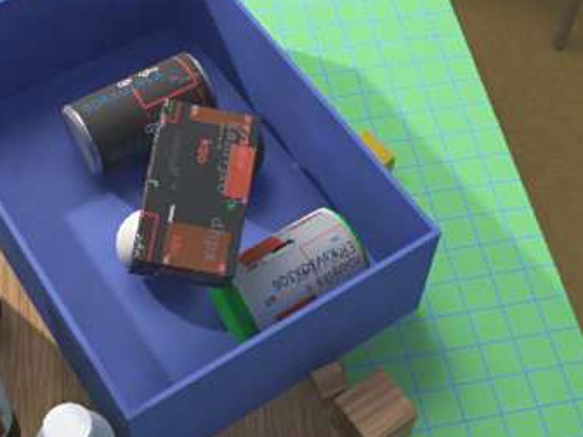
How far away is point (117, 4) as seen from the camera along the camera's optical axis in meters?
0.956

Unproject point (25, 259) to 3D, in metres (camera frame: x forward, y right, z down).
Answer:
(0.760, -0.189, 0.029)

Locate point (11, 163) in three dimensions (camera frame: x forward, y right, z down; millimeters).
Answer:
(928, -245, -48)

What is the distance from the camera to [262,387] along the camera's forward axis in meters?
0.791

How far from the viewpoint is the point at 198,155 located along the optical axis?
73.7 centimetres

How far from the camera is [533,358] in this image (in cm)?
85.4

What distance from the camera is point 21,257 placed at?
0.773m

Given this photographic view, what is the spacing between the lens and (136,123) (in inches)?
34.96

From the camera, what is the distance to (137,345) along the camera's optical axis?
84.1 cm

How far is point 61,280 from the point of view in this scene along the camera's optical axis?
0.869 meters

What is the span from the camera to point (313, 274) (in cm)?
80.4
